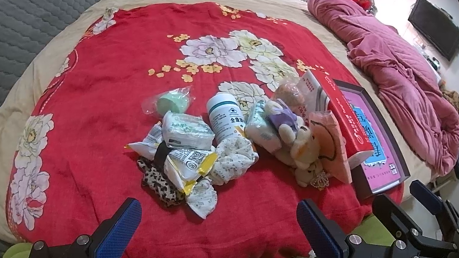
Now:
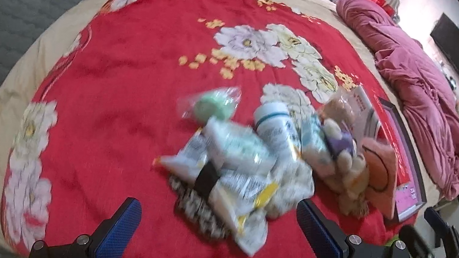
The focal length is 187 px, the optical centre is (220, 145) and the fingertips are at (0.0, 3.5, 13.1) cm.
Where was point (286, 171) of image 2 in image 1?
[226, 144]
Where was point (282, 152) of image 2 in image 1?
[226, 131]
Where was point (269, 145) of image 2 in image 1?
[216, 127]
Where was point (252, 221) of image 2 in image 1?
[199, 187]
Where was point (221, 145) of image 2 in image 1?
[167, 126]
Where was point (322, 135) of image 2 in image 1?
[264, 114]
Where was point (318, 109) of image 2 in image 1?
[271, 97]
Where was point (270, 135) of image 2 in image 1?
[216, 120]
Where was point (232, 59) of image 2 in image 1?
[193, 66]
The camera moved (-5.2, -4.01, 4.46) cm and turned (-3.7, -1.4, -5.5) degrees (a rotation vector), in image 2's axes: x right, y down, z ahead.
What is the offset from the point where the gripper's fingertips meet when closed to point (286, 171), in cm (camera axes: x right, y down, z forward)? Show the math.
Match in image 1: (226, 144)
Lens distortion: small
Without the rotation = (226, 144) rotated by (3.7, 1.4, 5.5) degrees = (231, 133)
Parallax in x = 231 − 286 = -55 px
Pixels from centre = 231 − 220 = 11 px
Depth = (focal length × move right − pixels from centre × move ahead) / parallax = (187 × (-5.2) − 11 × 4.46) / (-55) = (-972.4 − 49.06) / (-55) = -1021.46 / (-55) = 18.6 cm
Right of the camera ≈ 6.8 cm
Down from the camera ≈ 2.7 cm
From the fingertips = (right, down, depth) − fingertips = (6.8, 2.7, 18.6) − (0.0, 3.5, 13.1) = (6.8, -0.8, 5.5) cm
Would closing now pinch that exact spot? no
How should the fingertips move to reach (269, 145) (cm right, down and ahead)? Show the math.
Match in image 1: (216, 127)
Lens distortion: small
Without the rotation = (216, 127) rotated by (3.7, 1.4, 5.5) degrees = (223, 115)
Parallax in x = 223 − 269 = -46 px
Pixels from centre = 223 − 220 = 3 px
Depth = (focal length × move right − pixels from centre × move ahead) / parallax = (187 × (-5.2) − 3 × 4.46) / (-46) = (-972.4 − 13.38) / (-46) = -985.78 / (-46) = 21.4 cm
Right of the camera ≈ 5.8 cm
Down from the camera ≈ 0.0 cm
From the fingertips = (right, down, depth) − fingertips = (5.8, 0.0, 21.4) − (0.0, 3.5, 13.1) = (5.8, -3.5, 8.3) cm
Would closing now pinch that exact spot? no
